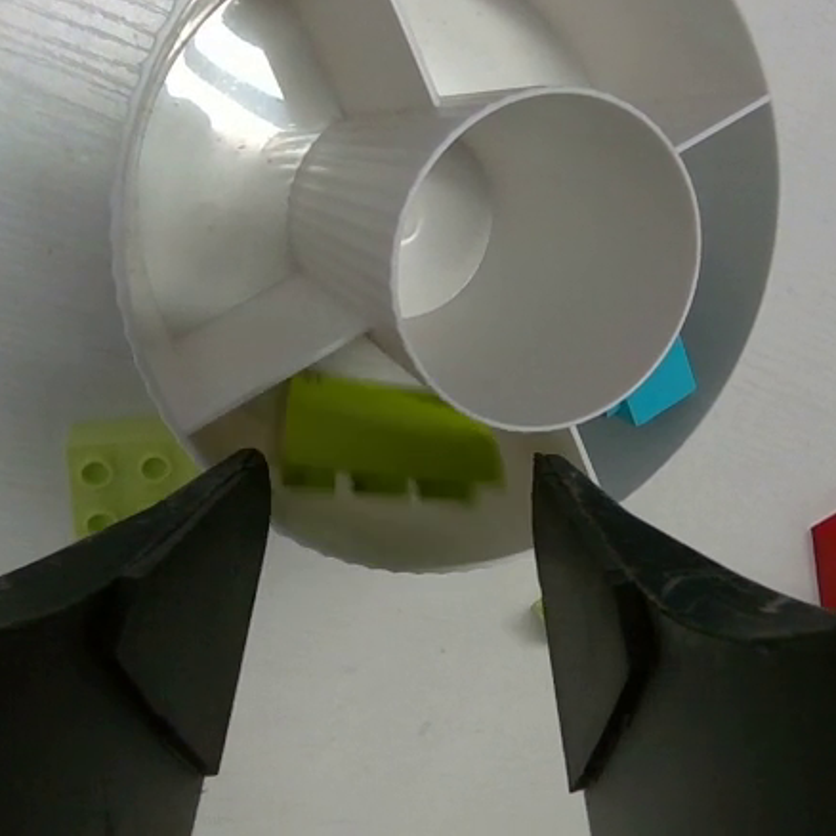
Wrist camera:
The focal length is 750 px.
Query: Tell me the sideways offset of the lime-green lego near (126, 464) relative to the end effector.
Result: 8.1 cm left
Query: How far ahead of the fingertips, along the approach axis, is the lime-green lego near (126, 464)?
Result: 3.7 cm
